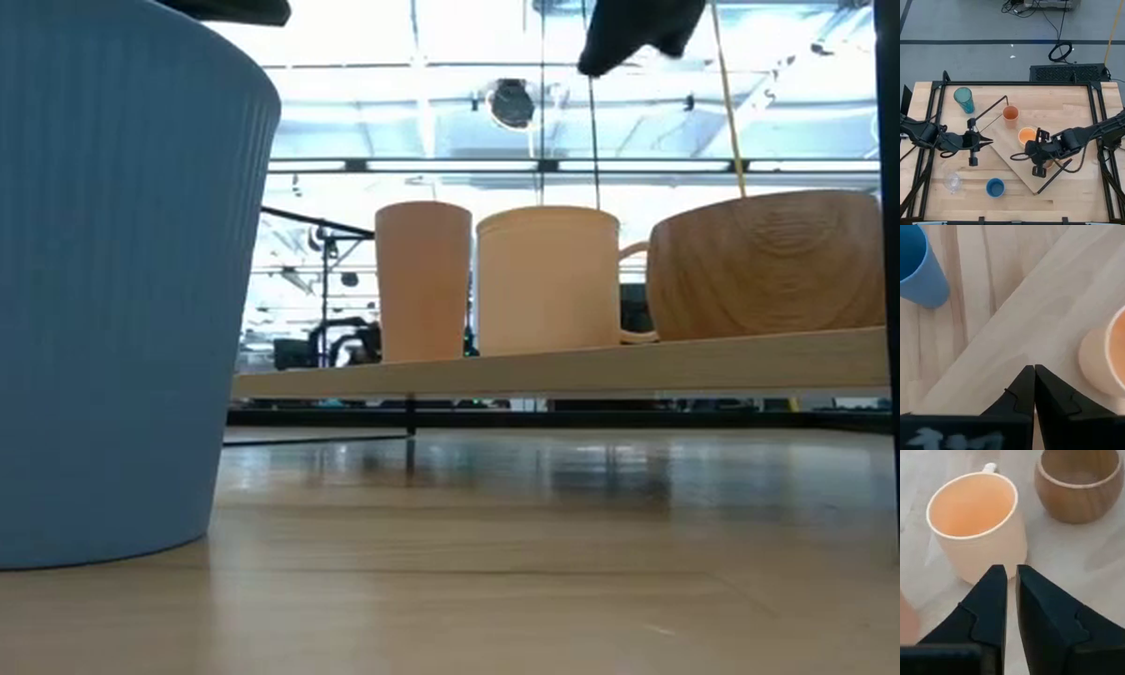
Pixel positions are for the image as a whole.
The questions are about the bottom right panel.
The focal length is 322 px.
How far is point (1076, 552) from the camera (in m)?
0.338
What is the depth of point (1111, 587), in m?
0.303
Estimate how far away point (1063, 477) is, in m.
0.375
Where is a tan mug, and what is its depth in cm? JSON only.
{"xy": [1080, 478], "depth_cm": 37.8}
